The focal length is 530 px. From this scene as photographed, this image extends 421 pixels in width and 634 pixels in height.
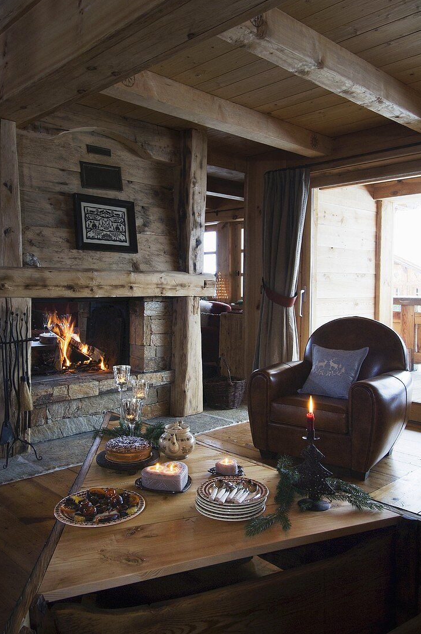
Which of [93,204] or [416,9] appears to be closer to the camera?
[416,9]

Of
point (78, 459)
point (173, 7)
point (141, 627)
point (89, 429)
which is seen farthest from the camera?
point (89, 429)

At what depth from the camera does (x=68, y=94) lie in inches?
106

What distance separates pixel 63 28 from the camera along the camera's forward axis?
7.41 feet

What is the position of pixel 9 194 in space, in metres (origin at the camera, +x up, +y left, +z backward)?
(0.79, 1.29, -3.41)

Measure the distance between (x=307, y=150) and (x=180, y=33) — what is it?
2685mm

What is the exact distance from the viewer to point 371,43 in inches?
115

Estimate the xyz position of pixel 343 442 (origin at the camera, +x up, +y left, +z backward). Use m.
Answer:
(-0.72, -0.77, -3.08)

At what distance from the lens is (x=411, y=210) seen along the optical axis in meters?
5.44

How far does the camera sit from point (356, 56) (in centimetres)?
308

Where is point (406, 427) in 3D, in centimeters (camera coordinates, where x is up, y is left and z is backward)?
(-88, -158, -428)

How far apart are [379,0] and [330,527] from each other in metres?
2.33

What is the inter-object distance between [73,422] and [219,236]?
5137mm

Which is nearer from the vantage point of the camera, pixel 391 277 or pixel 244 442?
pixel 244 442

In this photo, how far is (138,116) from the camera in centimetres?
406

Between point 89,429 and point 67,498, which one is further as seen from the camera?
point 89,429

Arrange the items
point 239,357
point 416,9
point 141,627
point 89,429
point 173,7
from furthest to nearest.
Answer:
1. point 239,357
2. point 89,429
3. point 416,9
4. point 173,7
5. point 141,627

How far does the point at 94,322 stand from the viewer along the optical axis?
4676 mm

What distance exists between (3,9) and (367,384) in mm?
2758

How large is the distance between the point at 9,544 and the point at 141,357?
7.13 feet

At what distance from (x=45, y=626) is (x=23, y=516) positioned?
1445 mm

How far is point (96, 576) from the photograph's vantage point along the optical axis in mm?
1427

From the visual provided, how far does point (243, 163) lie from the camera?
522 centimetres
